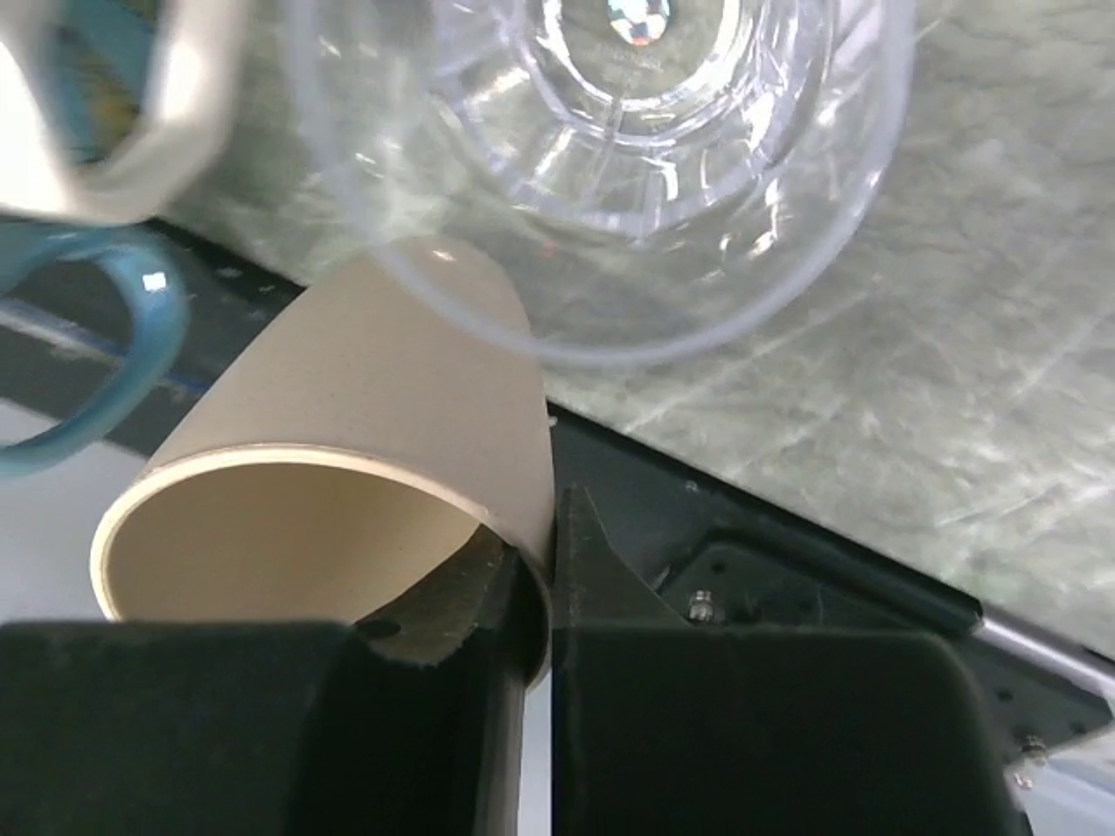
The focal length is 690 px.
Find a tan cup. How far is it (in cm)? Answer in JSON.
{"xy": [370, 434], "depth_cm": 10.1}
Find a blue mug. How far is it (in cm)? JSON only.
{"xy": [129, 253], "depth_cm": 19.6}
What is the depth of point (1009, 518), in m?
0.241
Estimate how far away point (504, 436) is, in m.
0.120
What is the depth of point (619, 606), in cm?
8.2
